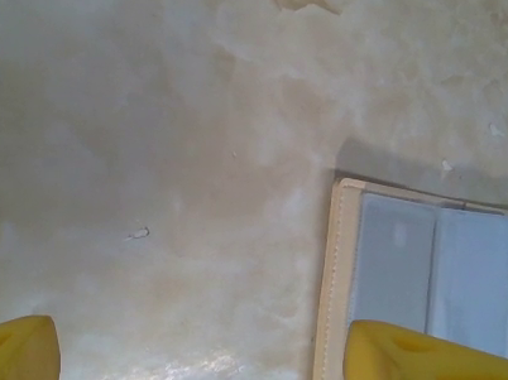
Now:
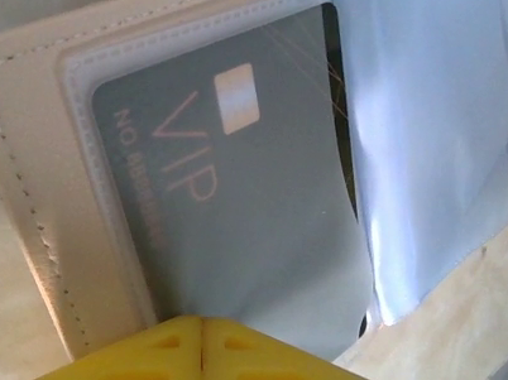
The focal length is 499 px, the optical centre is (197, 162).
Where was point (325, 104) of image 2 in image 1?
[420, 286]
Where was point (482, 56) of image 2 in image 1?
[494, 275]
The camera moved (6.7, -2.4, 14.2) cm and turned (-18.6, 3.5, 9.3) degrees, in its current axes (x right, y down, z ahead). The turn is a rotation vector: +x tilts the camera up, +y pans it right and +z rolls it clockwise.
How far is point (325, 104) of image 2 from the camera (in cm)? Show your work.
In image 1: (420, 286)
Lens distortion: small
Without the rotation = (420, 286) rotated by (18.6, -3.5, -9.3) degrees = (385, 88)
Shift in x = 385 − 325 = 60 px
Pixels from centre = 385 − 197 = 188 px
Depth = (focal length × move right − pixels from centre × move ahead) ÷ shift = (499 × 6.7 − 188 × 14.2) ÷ 60 = (3343.3 − 2669.6) ÷ 60 = 673.7 ÷ 60 = 11.2 cm
